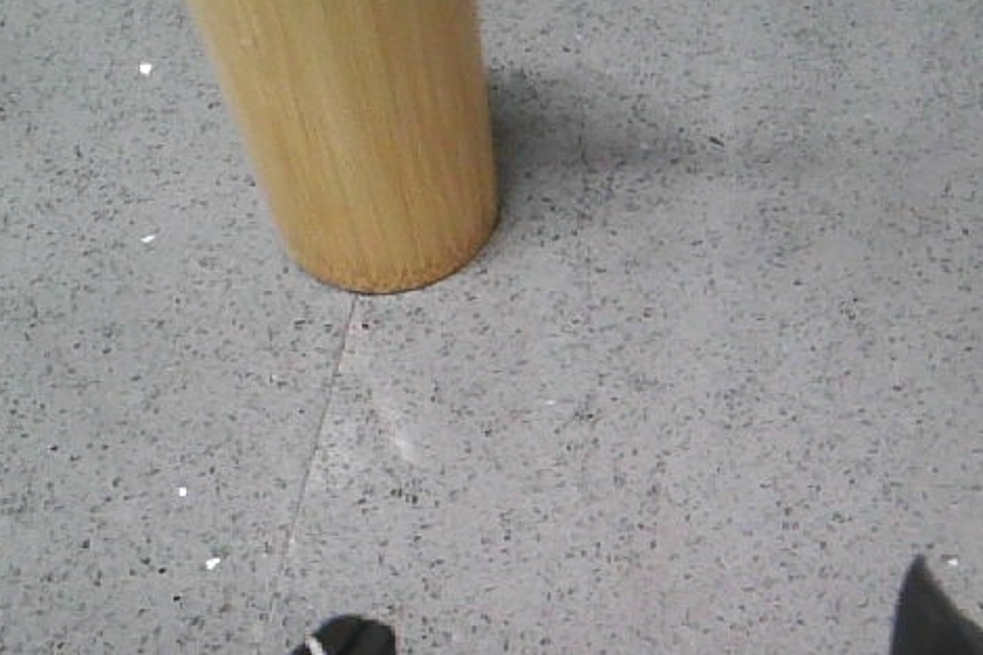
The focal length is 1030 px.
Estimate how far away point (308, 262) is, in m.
0.356
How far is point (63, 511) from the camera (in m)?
0.317
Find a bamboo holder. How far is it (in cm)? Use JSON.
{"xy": [337, 26], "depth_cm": 26.6}
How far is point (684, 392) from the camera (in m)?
0.341
